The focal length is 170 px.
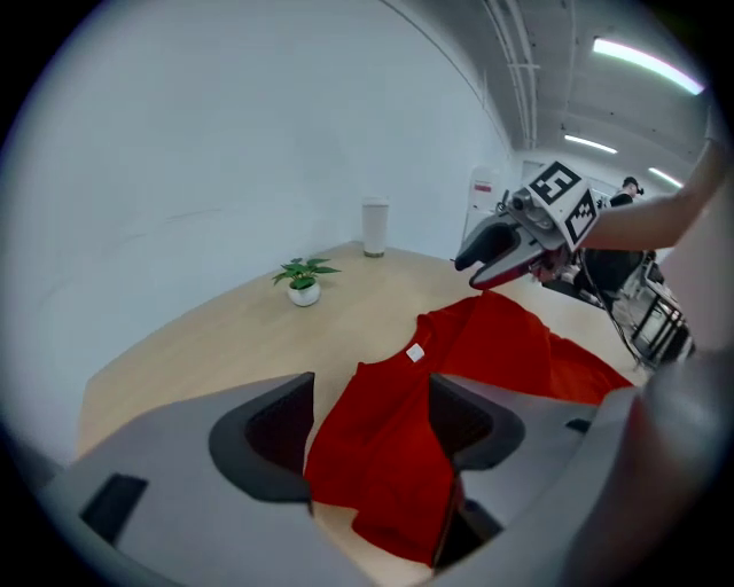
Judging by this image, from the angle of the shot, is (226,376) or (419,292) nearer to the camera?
(226,376)

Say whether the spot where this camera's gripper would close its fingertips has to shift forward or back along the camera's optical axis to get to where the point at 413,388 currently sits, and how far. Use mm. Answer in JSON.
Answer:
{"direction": "forward", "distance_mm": 70}

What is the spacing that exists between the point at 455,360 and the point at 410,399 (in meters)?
0.089

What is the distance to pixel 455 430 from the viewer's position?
5.8 centimetres

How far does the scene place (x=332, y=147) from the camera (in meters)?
0.501

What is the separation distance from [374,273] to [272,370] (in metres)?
0.333

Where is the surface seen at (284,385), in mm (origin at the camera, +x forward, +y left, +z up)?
(66, 37, -41)

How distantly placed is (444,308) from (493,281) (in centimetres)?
12.4

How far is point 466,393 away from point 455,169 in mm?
1686

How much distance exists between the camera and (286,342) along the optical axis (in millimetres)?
252

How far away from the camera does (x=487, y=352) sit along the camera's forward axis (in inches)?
8.68

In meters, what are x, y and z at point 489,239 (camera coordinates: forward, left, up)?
(0.218, -0.174, 0.078)

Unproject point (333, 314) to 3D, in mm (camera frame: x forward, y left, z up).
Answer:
(312, 68, -41)

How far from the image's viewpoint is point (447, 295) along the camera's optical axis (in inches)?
14.45

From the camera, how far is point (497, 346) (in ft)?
0.746

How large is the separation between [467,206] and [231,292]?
2.105m

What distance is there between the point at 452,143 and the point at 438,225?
26.20 inches

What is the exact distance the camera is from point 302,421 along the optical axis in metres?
0.069

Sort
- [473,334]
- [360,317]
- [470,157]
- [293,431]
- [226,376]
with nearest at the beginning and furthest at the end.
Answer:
[293,431], [226,376], [473,334], [360,317], [470,157]

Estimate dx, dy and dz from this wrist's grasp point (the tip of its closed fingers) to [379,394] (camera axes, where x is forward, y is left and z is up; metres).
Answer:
(0.061, -0.002, -0.058)

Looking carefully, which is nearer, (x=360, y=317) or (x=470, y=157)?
(x=360, y=317)

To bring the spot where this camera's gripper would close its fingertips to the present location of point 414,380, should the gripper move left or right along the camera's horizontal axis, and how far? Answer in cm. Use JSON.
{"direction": "right", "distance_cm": 4.4}

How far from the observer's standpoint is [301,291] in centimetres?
30.3

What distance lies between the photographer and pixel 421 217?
1066 mm

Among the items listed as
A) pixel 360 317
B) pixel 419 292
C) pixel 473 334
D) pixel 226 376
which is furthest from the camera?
pixel 419 292

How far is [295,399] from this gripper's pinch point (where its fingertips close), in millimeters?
61

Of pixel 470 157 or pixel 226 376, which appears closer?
pixel 226 376
